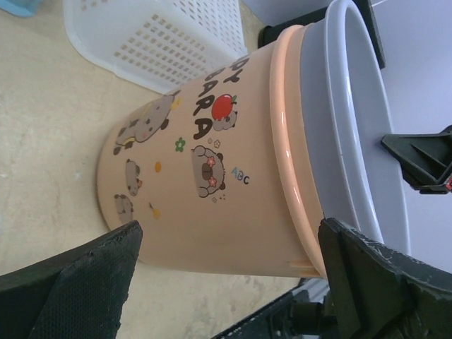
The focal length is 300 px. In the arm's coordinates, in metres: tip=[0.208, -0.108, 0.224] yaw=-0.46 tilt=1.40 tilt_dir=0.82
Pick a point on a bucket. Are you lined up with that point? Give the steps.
Bucket: pixel (239, 160)
Where the gripper would land if lowered vertically: (16, 255)
Gap right in the image: about 0.028 m
Gap up in the image: about 0.050 m
Image right, in the arm's axes = (cos(yaw), sin(yaw)) = (cos(-0.46), sin(-0.46)) = (0.896, -0.444)
Image up, in the arm's axes = (-sin(yaw), cos(yaw)) = (0.444, 0.896)
Move = gap right * image right + gap up * image up = 0.028 * (0.896, -0.444) + 0.050 * (0.444, 0.896) = (0.047, 0.032) m
Target = tip + move = (0.208, -0.108) + (0.047, 0.032) = (0.255, -0.076) m
Distance to move = sqrt(0.047^2 + 0.032^2) = 0.057 m
Lined up (within 0.02 m)? 0.057 >= 0.02, so no
